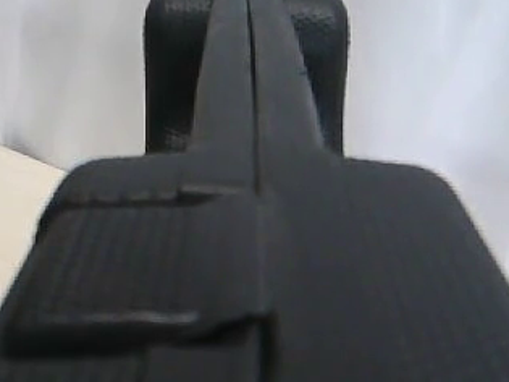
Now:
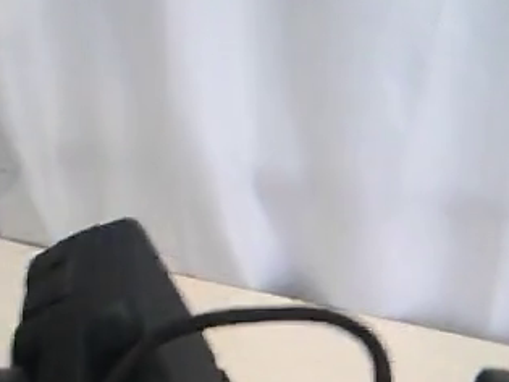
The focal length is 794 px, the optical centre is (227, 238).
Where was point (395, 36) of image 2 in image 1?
out of view
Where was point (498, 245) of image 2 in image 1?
out of view
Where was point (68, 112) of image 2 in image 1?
out of view
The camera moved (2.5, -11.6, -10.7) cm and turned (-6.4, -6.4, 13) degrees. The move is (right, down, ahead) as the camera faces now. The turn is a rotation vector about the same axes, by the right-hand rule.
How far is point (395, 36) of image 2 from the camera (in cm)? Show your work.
In image 1: out of view, so can't triangulate
Estimated depth ≈ 52.4 cm
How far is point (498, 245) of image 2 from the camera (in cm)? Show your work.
In image 1: out of view, so can't triangulate
Estimated depth ≈ 58.0 cm
